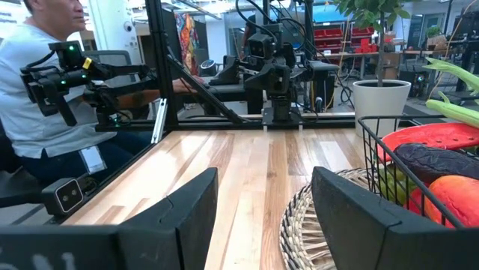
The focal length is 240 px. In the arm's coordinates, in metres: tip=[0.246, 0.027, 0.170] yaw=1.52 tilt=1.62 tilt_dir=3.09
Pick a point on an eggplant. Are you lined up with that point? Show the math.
Eggplant: pixel (432, 163)
Going straight down, the gripper lands: below the picture
Gap right in the picture ≈ 0.204 m
Gap up in the picture ≈ 0.156 m
Picture right, in the arm's axes = (cos(yaw), sin(yaw)) = (cos(1.52), sin(1.52)) = (0.051, 0.999)
Picture up, in the arm's axes = (-sin(yaw), cos(yaw)) = (-0.999, 0.051)
Move = gap right × picture right + gap up × picture up = 0.204 × (0.051, 0.999) + 0.156 × (-0.999, 0.051) = (-0.145, 0.212) m
New position = tip + move = (0.246, 0.027) + (-0.145, 0.212) = (0.101, 0.239) m
Length of the move = √((-0.145)² + 0.212²) = 0.257 m
Lined up (within 0.02 m)? 0.257 ≥ 0.02, so no
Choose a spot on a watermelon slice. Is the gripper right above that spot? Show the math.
Watermelon slice: pixel (453, 136)
Going straight down, the gripper lands: below the picture
Gap right in the picture ≈ 0.284 m
Gap up in the picture ≈ 0.226 m
Picture right, in the arm's axes = (cos(yaw), sin(yaw)) = (cos(1.52), sin(1.52)) = (0.051, 0.999)
Picture up, in the arm's axes = (-sin(yaw), cos(yaw)) = (-0.999, 0.051)
Move = gap right × picture right + gap up × picture up = 0.284 × (0.051, 0.999) + 0.226 × (-0.999, 0.051) = (-0.211, 0.295) m
New position = tip + move = (0.246, 0.027) + (-0.211, 0.295) = (0.035, 0.322) m
Length of the move = √((-0.211)² + 0.295²) = 0.363 m
Lined up (within 0.02 m)? 0.363 ≥ 0.02, so no
